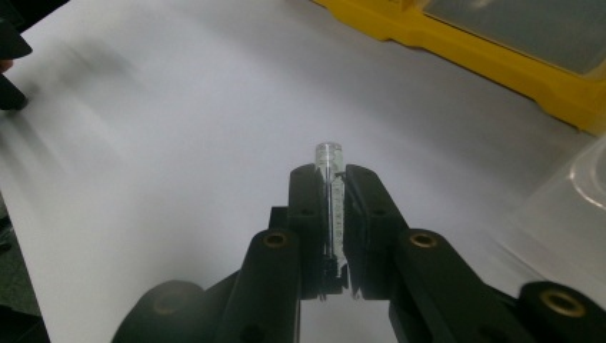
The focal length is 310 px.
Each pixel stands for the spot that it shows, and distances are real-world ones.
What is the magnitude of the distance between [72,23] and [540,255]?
18.76 inches

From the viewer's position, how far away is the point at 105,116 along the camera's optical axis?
0.27 metres

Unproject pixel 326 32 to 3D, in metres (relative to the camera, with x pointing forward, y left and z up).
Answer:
(0.252, -0.020, 0.113)

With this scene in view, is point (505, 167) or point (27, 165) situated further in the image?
point (27, 165)

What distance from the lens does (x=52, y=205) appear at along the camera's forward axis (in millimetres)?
239

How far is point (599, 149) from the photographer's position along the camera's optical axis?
164mm

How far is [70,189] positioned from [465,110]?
0.29 m

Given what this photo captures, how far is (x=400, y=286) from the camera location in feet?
0.23

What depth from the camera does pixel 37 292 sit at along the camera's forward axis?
208 millimetres

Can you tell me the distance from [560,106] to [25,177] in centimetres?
38.4

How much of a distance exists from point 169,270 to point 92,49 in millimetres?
264

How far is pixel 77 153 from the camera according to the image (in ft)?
0.84

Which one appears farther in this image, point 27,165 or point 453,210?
point 27,165

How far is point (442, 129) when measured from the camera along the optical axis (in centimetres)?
19.1

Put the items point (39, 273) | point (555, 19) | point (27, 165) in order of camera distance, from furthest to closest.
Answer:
point (27, 165) → point (39, 273) → point (555, 19)

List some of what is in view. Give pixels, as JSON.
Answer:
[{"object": "small clear tube", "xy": [330, 189]}]

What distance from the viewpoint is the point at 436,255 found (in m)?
0.06

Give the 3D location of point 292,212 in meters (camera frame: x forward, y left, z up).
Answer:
(0.078, 0.003, -0.010)
